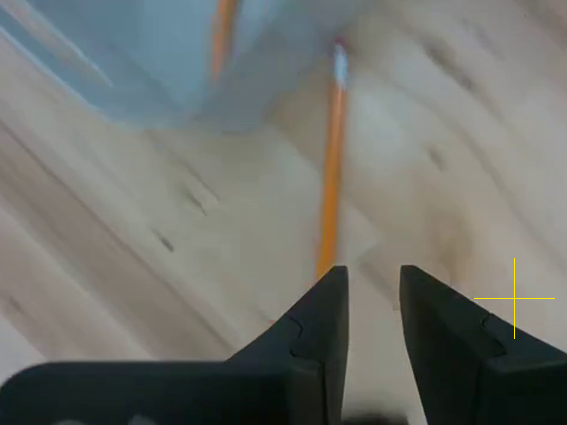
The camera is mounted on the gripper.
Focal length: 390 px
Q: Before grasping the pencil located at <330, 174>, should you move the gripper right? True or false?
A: False.
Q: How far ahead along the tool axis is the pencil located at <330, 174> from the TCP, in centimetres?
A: 8.9 centimeters.
